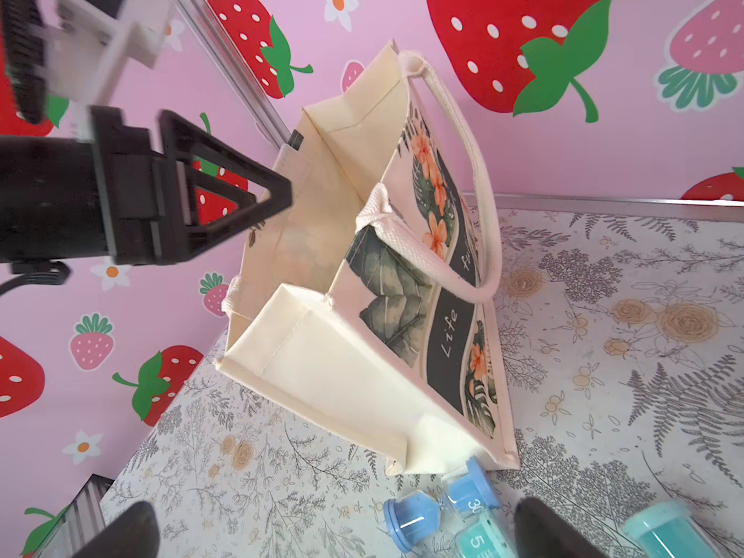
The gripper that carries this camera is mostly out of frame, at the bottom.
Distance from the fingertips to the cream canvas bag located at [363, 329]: 5.0 inches.
